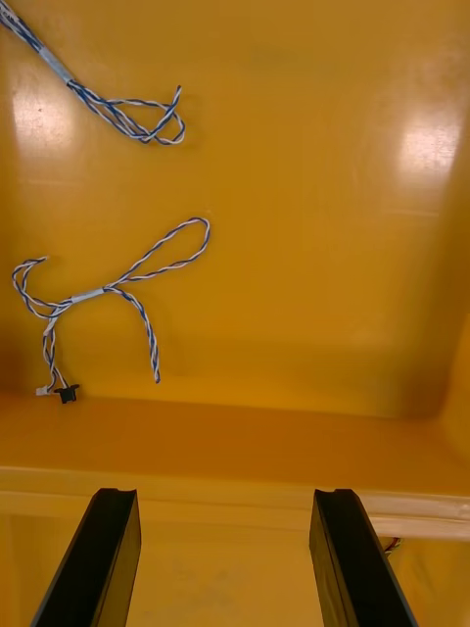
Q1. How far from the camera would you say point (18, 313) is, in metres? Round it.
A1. The camera is 0.24 m from point (18, 313).

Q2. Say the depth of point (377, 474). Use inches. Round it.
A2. About 8 in from the camera.

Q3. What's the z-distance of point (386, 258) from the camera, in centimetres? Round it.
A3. 23 cm from the camera.

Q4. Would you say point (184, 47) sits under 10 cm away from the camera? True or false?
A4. false

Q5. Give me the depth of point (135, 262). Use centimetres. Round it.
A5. I'd estimate 23 cm.

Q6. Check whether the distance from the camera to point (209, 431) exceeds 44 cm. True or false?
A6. false

